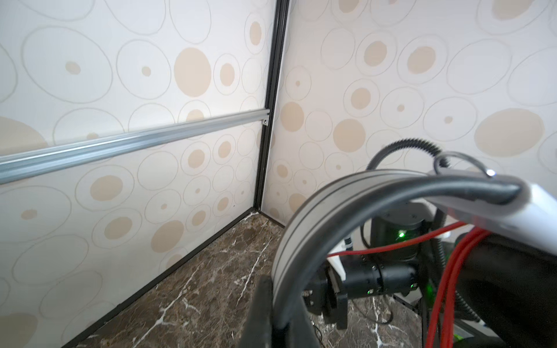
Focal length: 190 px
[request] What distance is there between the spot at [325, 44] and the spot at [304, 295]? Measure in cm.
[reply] 64.1 centimetres
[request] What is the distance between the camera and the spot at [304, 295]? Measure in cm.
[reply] 26.6 centimetres
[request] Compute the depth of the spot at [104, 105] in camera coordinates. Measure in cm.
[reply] 36.8 centimetres
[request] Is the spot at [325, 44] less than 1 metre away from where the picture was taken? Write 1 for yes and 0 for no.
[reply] 1
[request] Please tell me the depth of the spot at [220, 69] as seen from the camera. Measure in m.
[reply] 0.547 metres
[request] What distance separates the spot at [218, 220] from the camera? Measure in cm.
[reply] 80.0 centimetres
